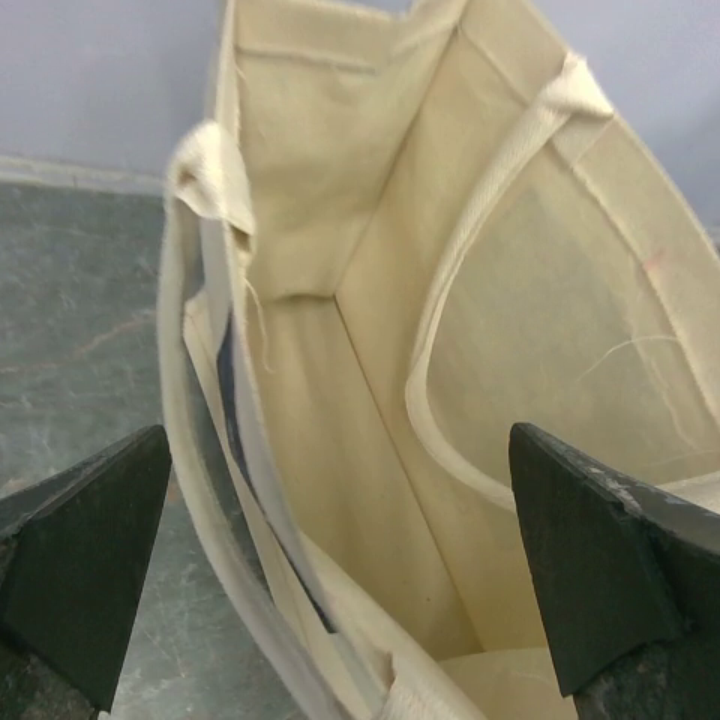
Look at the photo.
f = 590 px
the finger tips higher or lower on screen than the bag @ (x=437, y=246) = lower
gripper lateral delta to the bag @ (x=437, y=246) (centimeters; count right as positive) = 6.0
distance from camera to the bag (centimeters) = 35.6
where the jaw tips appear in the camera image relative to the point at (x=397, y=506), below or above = above
